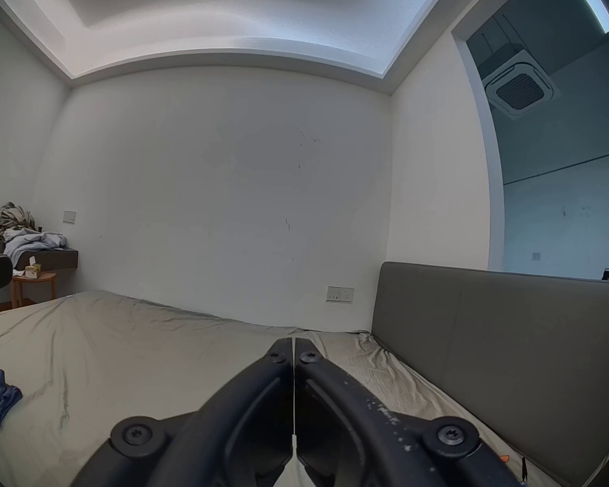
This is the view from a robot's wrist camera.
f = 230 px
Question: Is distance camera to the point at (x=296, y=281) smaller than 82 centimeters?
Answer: No.

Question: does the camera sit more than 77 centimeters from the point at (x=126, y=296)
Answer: Yes.

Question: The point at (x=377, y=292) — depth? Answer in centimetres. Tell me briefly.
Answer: Approximately 142 centimeters.

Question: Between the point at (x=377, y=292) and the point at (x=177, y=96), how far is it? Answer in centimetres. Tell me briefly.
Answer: 206 centimeters or so.

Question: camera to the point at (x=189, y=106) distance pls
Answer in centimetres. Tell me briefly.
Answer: Close to 133 centimeters.

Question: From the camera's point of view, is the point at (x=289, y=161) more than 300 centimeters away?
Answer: No.

